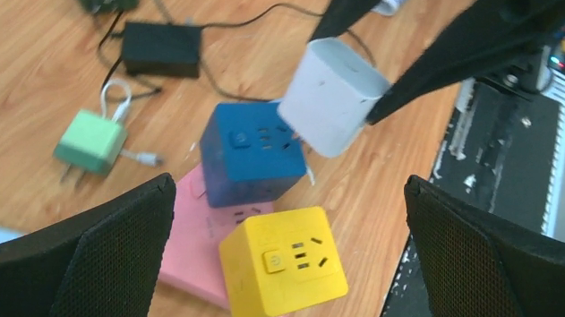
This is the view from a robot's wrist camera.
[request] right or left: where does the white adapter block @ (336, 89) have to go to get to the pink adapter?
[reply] left
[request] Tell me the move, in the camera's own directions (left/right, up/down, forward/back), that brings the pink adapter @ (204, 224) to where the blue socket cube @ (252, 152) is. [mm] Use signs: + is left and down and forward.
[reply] (-38, -55, -27)
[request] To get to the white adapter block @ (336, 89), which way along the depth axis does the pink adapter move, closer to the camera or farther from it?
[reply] closer
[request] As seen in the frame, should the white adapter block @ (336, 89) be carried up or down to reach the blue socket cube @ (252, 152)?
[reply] down
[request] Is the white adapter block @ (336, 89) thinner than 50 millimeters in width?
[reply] Yep.
